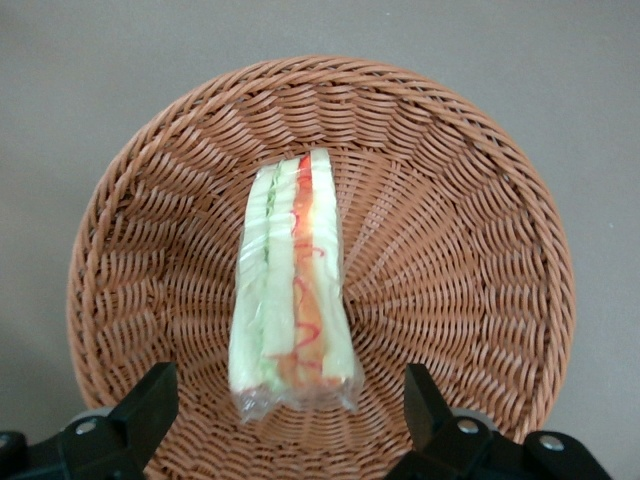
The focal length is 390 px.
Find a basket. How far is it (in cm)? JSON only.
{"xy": [470, 250], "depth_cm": 26.2}
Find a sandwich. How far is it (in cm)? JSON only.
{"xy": [292, 290], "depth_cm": 16.8}
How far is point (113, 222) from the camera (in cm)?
22.3
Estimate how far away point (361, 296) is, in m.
0.265
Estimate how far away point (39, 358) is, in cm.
28.1
